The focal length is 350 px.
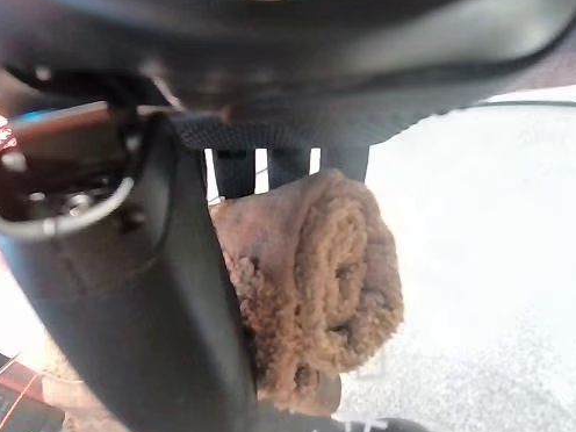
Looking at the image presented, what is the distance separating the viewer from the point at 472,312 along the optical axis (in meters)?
0.486

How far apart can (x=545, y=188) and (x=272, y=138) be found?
646mm

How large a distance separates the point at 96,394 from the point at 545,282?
54.7 cm

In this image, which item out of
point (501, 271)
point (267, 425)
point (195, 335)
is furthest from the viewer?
point (501, 271)

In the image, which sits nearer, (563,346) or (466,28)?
(466,28)

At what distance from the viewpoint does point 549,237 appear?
0.522m

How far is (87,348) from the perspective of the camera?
60mm

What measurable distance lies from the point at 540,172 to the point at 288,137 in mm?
670

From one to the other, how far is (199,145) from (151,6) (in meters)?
0.032

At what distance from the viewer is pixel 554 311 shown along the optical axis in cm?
43.9

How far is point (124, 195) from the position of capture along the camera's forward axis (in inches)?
1.98

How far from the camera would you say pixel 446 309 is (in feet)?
1.664

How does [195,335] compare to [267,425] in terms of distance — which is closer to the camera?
[195,335]

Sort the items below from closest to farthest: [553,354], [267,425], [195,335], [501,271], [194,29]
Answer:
[194,29] < [195,335] < [267,425] < [553,354] < [501,271]

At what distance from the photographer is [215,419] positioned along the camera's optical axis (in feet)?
0.253

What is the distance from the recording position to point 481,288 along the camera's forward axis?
50.8 cm

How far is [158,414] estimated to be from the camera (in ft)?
0.238

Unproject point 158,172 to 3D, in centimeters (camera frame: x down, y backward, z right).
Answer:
(-0.7, -5.6, -2.1)

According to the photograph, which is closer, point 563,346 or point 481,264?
point 563,346

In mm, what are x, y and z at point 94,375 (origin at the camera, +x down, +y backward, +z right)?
(32, -64, -38)

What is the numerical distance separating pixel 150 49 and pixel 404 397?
49.5cm

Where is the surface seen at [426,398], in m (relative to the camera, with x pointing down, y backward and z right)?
(0.222, -0.427, 0.167)

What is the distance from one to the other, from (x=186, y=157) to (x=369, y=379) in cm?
49.6
